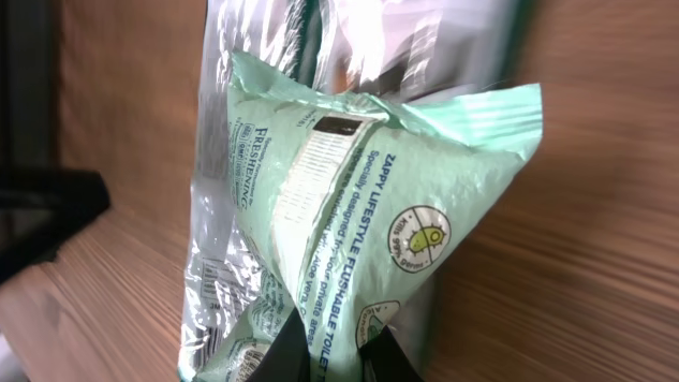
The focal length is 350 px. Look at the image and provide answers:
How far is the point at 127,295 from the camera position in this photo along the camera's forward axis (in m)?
0.267

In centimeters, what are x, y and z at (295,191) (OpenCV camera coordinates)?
(-1.0, 0.0, 7.8)

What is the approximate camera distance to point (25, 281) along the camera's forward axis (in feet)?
1.379

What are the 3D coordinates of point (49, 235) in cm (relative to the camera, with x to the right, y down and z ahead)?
(-9.9, 1.5, 11.7)

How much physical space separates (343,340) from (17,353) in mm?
637

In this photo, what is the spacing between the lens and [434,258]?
7.1 centimetres

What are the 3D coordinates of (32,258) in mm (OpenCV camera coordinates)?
(-101, 22, 113)

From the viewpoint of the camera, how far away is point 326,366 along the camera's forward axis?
71 millimetres

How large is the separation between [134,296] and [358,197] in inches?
10.17

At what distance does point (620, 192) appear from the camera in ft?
0.308

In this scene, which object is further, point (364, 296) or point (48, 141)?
point (48, 141)

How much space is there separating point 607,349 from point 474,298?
0.037 meters

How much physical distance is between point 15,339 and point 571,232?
664 millimetres

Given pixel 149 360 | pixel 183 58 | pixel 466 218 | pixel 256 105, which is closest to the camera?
pixel 466 218

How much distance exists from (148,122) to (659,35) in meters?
0.244

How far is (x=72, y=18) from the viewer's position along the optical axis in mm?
269

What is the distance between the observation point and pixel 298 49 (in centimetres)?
13.4

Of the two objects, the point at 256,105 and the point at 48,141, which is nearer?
the point at 256,105

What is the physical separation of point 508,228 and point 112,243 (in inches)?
11.16

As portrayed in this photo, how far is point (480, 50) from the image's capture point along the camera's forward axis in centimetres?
9.9

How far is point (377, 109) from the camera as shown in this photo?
0.089 m

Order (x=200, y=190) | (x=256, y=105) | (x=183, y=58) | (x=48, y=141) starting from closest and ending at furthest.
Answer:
(x=256, y=105) < (x=200, y=190) < (x=183, y=58) < (x=48, y=141)

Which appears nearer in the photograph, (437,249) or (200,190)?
(437,249)
